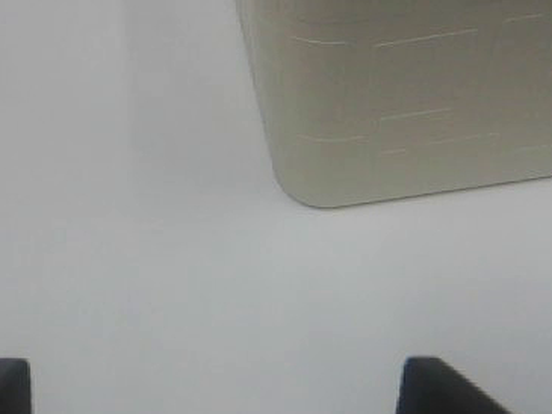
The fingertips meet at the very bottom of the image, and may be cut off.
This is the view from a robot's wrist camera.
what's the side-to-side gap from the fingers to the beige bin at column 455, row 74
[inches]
Maybe 4.7 inches to the right.
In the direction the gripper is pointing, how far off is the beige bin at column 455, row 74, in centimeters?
25.3 centimeters in the pointing direction.
